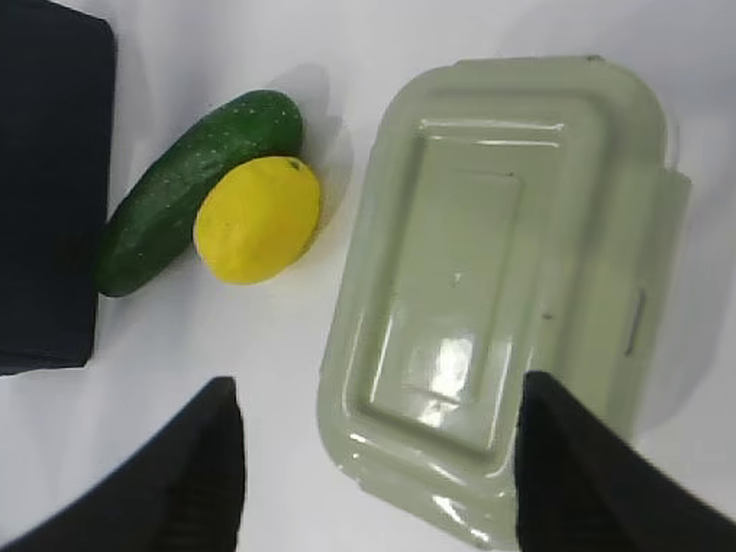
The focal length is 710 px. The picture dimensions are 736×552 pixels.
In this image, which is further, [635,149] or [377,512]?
[377,512]

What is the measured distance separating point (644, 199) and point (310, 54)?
23.0cm

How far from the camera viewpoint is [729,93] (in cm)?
23.7

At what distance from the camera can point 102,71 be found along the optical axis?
1.588 ft

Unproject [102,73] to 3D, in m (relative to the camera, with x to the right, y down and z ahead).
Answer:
(-0.178, -0.136, 0.484)

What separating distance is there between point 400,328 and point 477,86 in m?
0.082

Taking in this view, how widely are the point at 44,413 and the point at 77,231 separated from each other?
0.440ft

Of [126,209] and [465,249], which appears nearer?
[465,249]

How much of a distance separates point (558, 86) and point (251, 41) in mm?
245

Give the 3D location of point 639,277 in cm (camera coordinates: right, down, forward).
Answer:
(7.4, 0.0, 19.2)

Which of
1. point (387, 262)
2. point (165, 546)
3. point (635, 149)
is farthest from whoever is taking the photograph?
point (387, 262)

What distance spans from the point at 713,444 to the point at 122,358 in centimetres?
33.9

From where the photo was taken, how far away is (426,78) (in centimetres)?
24.5

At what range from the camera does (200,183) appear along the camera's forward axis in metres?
0.357

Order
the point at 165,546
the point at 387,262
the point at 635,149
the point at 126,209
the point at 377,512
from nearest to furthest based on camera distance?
the point at 165,546 → the point at 635,149 → the point at 387,262 → the point at 377,512 → the point at 126,209

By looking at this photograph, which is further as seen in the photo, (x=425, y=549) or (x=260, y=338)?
(x=260, y=338)

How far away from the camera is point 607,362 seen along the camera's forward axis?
192mm

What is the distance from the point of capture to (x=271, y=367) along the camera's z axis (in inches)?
14.05

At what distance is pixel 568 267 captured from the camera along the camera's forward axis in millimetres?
197

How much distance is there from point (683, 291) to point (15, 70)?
40.2 centimetres

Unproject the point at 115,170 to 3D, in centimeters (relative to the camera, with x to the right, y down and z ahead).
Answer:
(-16.9, -7.1, 48.0)

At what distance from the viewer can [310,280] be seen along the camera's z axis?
0.348 m

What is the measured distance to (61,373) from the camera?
1.589 ft
